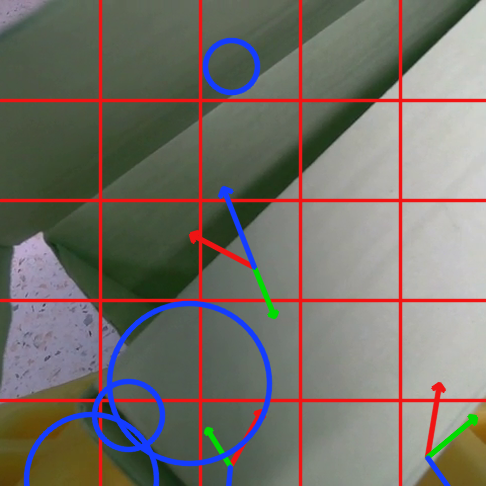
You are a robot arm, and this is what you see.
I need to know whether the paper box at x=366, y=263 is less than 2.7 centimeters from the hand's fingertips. No.
